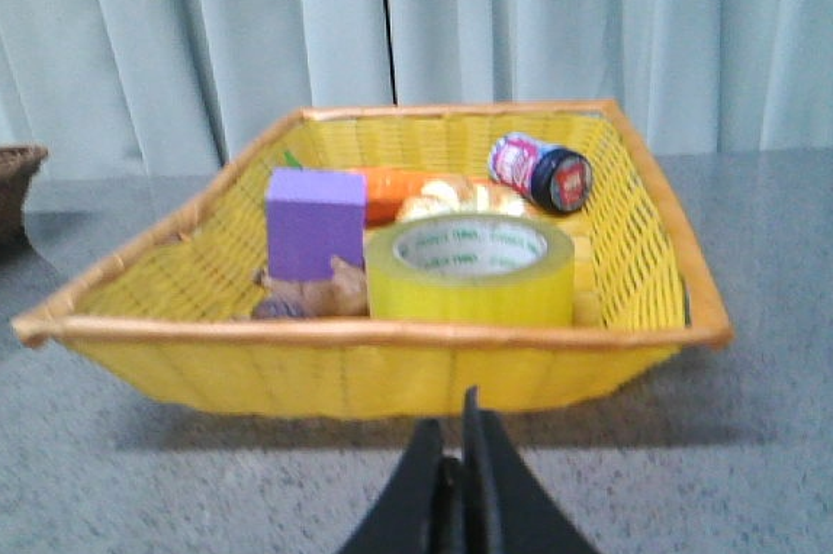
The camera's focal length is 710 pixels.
Question: Lateral shift needed to align the end effector with the purple block?
[A] 8.5 cm to the right
[B] 8.5 cm to the left
Answer: B

Question: Which side would I find the tape on relative to my fingers, left or right?
[A] left
[B] right
Answer: B

Question: would 50 cm of forward travel leave the gripper short of the tape
[A] No
[B] Yes
Answer: A

Question: Forward gap along the approach axis between gripper tips and the purple block?
[A] 51.6 cm
[B] 12.7 cm
[C] 20.3 cm
[D] 32.4 cm
Answer: D

